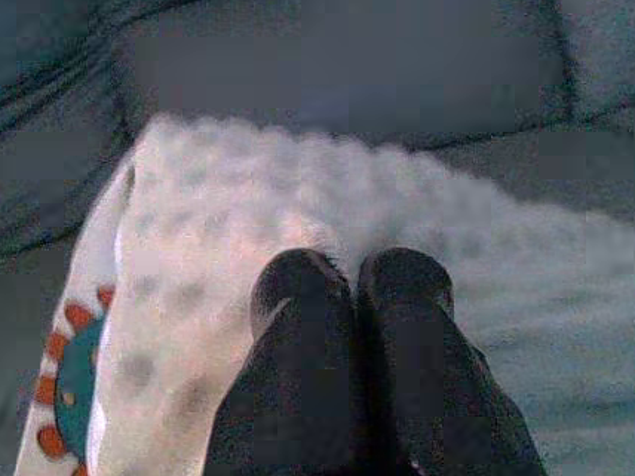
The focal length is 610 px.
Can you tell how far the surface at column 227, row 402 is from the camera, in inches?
2.6 in.
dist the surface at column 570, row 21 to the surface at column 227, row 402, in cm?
77.4 cm.
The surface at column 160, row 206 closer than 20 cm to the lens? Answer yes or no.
Yes.
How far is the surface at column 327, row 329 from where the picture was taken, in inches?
2.9 in.
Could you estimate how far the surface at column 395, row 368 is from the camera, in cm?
6.6 cm.
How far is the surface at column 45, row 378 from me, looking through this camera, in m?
0.153 m.
